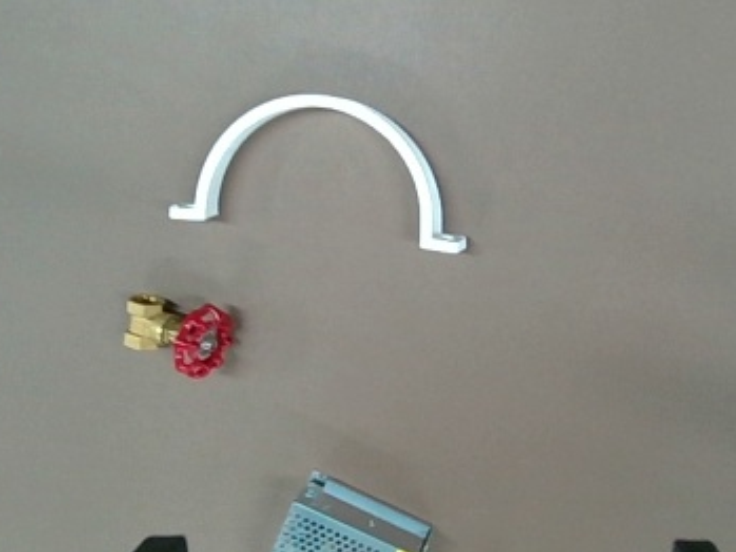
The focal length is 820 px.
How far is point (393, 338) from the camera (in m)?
0.573
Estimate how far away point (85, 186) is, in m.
0.576
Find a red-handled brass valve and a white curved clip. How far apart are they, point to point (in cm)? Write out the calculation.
Red-handled brass valve: at (201, 331), depth ≈ 54.8 cm
White curved clip: at (205, 205), depth ≈ 54.6 cm
Difference across the image ≈ 8.5 cm
Depth difference = 54.8 - 54.6 = 0.2 cm
Distance = √(difference across the image² + depth difference²) = √(8.5² + 0.2²) = 8.5 cm
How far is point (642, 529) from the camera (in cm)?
58.1
